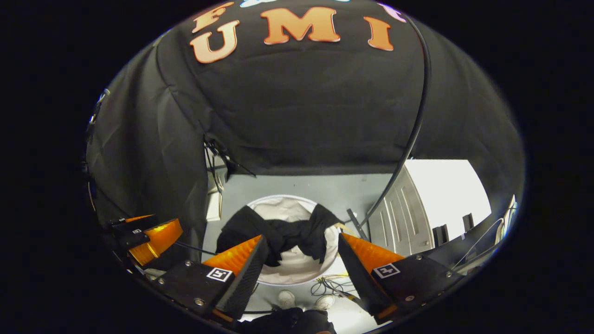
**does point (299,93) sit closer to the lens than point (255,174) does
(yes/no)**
Yes.

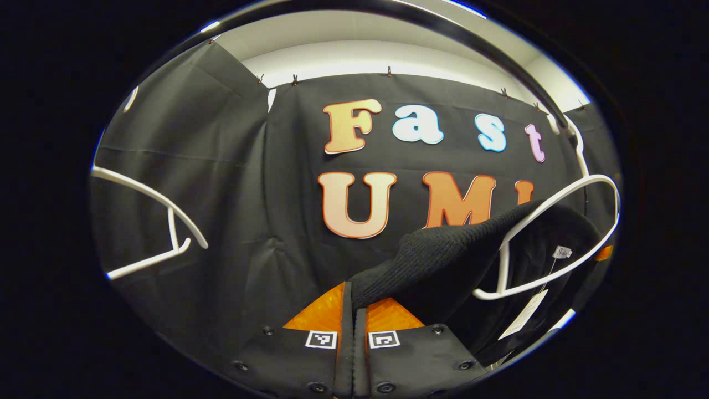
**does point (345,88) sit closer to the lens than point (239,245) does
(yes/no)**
No.

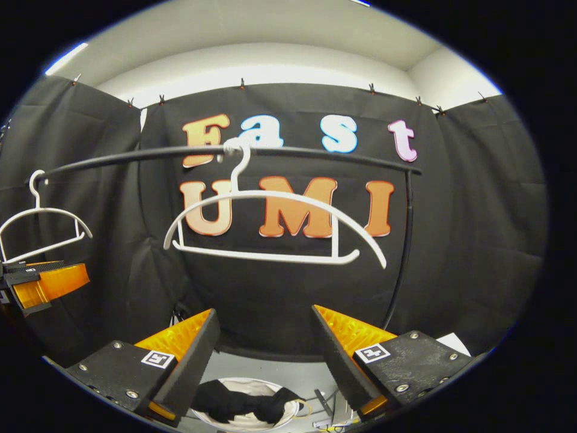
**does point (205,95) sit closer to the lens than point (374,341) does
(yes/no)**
No.

